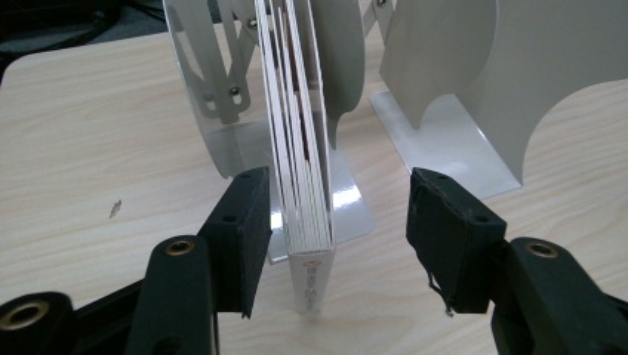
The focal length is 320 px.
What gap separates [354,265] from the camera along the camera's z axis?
23.2cm

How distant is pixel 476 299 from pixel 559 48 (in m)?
0.22

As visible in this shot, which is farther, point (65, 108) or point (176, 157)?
point (65, 108)

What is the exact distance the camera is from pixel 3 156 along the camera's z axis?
277 mm

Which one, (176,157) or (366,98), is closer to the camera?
(176,157)

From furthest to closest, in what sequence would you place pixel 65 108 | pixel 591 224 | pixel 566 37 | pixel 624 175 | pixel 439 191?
pixel 65 108, pixel 624 175, pixel 591 224, pixel 566 37, pixel 439 191

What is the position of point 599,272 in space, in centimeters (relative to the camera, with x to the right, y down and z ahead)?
(20.6, 6.9, 23.1)

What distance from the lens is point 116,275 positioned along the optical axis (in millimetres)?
226

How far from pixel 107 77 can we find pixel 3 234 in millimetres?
173

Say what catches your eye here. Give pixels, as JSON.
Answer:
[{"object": "thin white book", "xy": [304, 148]}, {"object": "grey metal folding book rack", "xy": [459, 96]}]

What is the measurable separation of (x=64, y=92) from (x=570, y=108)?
1.651 ft

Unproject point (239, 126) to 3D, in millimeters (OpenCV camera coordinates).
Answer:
(-69, -47, 297)

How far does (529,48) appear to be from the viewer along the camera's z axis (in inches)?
9.23

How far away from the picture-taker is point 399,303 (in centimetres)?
21.9

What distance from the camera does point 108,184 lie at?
0.27 m

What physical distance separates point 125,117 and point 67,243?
12.4 cm

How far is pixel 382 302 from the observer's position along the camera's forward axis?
0.719 ft

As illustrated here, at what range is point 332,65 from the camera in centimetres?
17.8
